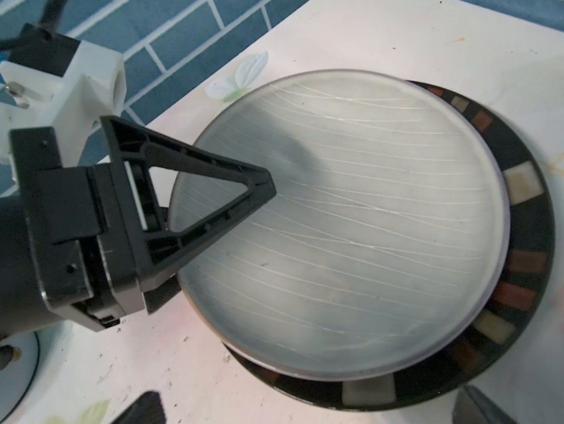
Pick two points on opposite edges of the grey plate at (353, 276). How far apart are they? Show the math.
Actual size ~ 20.0 cm
Edges: (326, 380), (367, 73)
Size in the image = sqrt((367 - 326)**2 + (380 - 73)**2) = 310 px
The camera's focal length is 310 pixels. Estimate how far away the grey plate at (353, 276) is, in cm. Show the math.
Distance from the camera = focal length * actual size / size in the image = 310 * 20.0 / 310 = 20.0 cm
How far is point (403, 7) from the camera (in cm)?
33.5
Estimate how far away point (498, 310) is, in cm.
15.8
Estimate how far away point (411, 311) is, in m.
0.173
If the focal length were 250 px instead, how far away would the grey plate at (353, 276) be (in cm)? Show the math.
Distance from the camera = focal length * actual size / size in the image = 250 * 20.0 / 310 = 16.1 cm
